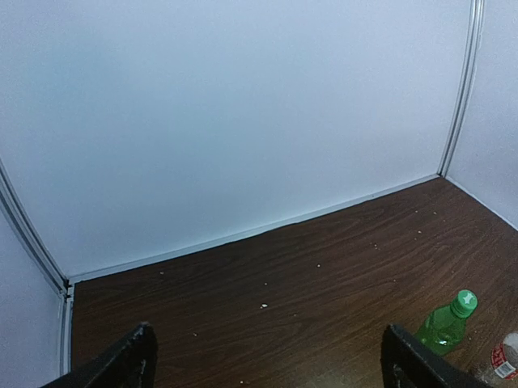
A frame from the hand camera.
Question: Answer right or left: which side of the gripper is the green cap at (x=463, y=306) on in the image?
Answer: right

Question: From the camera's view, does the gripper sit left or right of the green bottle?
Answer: left

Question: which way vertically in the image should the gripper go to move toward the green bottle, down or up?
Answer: down

